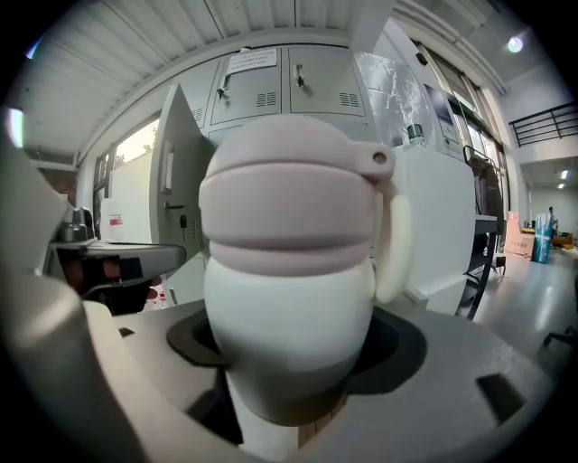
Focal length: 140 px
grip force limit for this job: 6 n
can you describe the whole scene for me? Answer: a white cup with a pinkish-grey upper part fills the middle of the view, right by the gripper. behind it are grey metal lockers, one with its door open, and a white panelled ceiling. off to the right there's a shiny grey floor, tall windows and a black railing higher up.
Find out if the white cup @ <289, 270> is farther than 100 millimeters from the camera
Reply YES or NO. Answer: NO
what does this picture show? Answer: a fisheye view of a white cup with a pinkish-grey ribbed band and a handle, close to the camera in a room with grey metal lockers.
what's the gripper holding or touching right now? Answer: it looks like it has the white and pinkish-grey cup between its dark pads.
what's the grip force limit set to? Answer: 6 n
